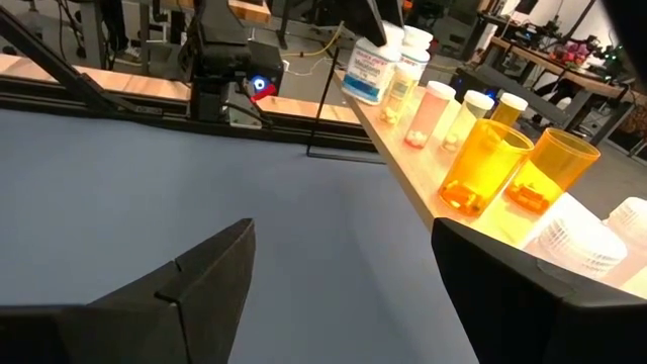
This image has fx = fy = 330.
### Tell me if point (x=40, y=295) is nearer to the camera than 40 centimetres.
Yes

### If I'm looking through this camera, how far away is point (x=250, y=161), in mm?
In this image, the depth of point (x=250, y=161) is roughly 482 millimetres.

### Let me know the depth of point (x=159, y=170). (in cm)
From the viewpoint of this photo, point (x=159, y=170) is 41.3 centimetres away.

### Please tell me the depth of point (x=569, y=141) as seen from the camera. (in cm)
The estimated depth of point (x=569, y=141) from the camera is 27.0 centimetres.

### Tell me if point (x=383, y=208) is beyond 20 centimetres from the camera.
Yes

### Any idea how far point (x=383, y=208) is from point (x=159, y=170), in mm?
Taking depth into account, point (x=383, y=208) and point (x=159, y=170) are 304 millimetres apart.

